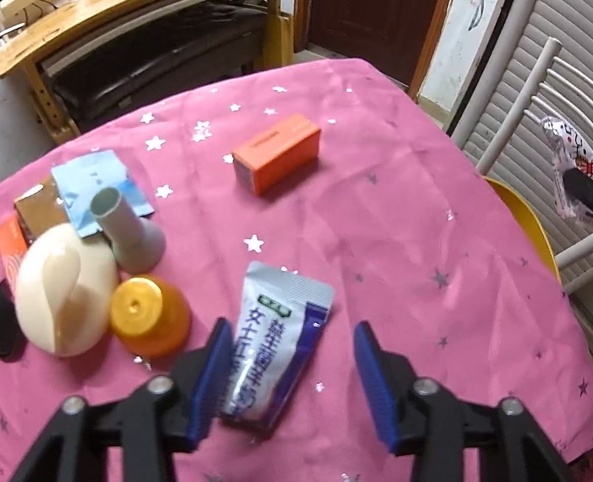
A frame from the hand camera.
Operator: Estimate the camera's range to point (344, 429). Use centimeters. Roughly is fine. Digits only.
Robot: 12
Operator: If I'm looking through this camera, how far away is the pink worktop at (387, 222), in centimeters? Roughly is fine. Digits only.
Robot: 18
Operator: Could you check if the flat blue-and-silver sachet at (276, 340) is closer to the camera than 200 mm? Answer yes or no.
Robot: yes
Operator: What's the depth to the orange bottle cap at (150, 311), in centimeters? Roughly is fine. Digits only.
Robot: 12
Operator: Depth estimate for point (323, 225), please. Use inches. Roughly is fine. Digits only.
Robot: 7
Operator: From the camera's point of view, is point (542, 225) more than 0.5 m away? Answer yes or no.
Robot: yes
